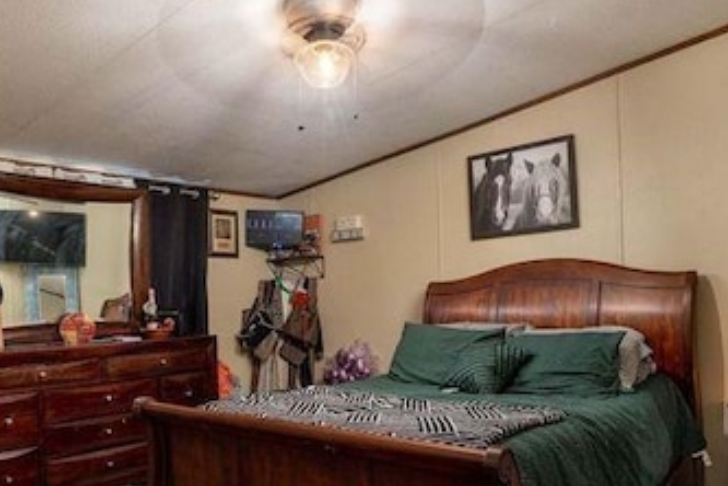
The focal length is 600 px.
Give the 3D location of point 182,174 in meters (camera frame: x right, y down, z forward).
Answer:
(-1.32, -0.48, 4.40)

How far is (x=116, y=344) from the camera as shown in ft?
11.9

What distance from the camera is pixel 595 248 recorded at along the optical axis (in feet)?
12.1

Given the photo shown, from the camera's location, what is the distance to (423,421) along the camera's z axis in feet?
6.56

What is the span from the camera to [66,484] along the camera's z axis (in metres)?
3.33

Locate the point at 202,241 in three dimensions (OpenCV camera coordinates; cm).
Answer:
(-124, 0, 462)

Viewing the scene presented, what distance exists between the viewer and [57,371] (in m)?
3.38

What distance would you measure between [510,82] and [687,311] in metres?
1.60

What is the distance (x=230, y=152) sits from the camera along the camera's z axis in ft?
13.5

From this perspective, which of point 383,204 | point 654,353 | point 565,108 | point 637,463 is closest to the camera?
point 637,463

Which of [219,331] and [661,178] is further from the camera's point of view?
[219,331]

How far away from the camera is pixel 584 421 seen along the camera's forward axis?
7.06 ft

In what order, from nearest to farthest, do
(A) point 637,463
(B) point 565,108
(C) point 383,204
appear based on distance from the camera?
1. (A) point 637,463
2. (B) point 565,108
3. (C) point 383,204

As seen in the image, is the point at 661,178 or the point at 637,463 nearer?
the point at 637,463

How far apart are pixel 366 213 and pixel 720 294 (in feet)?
8.14

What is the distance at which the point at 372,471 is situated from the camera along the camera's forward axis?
5.97ft

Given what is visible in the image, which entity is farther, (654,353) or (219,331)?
(219,331)

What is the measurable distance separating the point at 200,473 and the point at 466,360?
1.49 meters

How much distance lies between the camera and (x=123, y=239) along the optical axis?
423 cm

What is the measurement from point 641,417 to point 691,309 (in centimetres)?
101

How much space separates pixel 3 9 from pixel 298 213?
292 centimetres

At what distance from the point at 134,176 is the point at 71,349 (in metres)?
1.39

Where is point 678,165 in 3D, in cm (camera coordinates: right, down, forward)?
(174, -42, 343)
